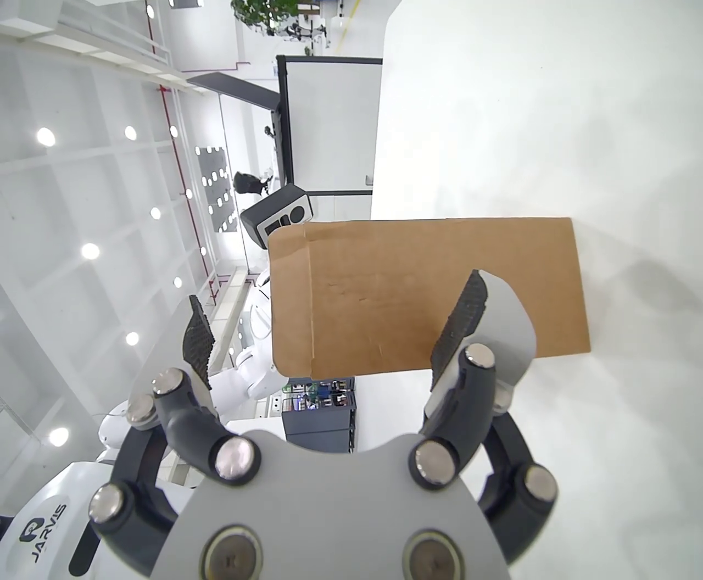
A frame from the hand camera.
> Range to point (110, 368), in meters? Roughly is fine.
4.2 m
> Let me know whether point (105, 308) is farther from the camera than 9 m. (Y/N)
N
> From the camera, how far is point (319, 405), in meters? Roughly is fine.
4.6 m
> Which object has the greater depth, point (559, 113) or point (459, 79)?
point (459, 79)
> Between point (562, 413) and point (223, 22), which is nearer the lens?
point (562, 413)
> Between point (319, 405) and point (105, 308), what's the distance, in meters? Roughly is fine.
3.9 m
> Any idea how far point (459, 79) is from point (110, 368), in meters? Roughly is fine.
5.7 m
